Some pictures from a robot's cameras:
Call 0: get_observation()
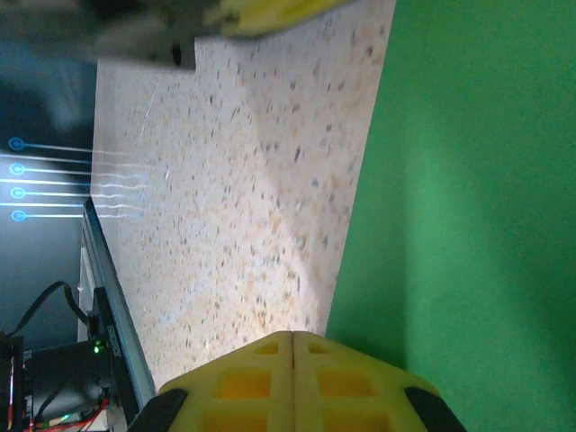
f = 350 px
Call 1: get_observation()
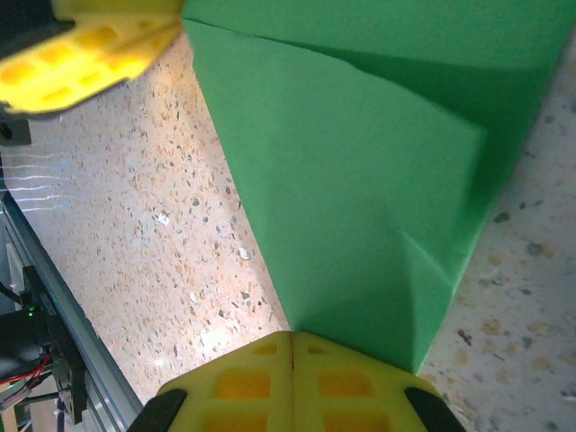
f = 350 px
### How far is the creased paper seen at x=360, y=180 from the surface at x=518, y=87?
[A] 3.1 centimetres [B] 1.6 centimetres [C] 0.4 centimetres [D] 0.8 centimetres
A

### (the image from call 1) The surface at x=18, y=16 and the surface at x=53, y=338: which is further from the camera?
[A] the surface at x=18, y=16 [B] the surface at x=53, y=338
B

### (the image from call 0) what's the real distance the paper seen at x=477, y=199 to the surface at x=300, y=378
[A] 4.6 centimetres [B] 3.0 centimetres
A

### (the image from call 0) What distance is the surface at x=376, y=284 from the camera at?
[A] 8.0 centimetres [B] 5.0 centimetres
A

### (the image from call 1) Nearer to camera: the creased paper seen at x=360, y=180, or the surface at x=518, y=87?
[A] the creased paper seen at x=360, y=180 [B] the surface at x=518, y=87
B

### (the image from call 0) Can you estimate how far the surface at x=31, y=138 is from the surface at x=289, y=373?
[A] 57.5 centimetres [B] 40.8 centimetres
A

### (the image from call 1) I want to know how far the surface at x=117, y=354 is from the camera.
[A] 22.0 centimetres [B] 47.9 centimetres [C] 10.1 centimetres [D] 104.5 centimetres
A

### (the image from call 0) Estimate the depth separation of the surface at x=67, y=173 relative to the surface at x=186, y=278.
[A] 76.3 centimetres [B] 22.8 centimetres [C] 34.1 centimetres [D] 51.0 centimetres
C

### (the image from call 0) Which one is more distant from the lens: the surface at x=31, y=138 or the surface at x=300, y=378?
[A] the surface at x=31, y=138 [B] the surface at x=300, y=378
A

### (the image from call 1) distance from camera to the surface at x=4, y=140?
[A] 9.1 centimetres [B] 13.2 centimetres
B

